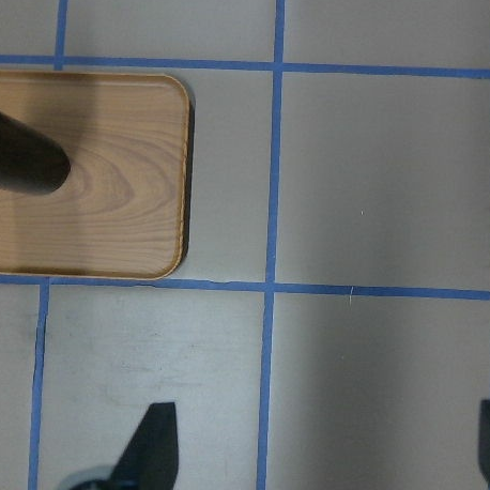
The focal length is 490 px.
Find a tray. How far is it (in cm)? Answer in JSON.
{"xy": [112, 223], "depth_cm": 53.3}
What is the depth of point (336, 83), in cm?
53.8
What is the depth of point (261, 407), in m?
0.521
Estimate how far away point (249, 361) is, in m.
0.523
